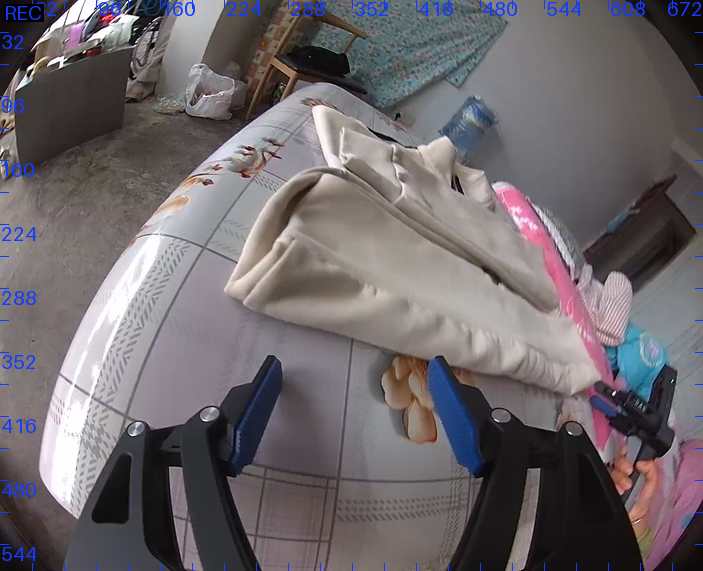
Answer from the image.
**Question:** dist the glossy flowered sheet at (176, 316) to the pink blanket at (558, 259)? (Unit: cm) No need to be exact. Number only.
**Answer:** 77

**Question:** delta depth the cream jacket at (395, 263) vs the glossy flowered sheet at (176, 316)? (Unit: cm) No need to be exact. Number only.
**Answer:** 8

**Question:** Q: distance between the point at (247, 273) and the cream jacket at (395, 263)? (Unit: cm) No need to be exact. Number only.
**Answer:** 10

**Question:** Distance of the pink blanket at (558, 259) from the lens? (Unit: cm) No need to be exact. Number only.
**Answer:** 55

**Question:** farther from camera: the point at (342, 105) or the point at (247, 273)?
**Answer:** point at (342, 105)

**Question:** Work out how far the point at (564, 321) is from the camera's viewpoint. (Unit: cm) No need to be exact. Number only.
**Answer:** 33

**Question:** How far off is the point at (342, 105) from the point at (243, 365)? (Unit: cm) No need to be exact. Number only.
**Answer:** 51

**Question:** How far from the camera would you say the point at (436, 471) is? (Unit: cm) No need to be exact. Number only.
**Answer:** 13

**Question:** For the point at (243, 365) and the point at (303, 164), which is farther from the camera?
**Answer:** point at (303, 164)

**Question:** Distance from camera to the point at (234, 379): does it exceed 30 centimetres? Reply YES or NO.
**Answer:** NO

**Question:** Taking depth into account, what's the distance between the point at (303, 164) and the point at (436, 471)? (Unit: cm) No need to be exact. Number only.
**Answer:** 27

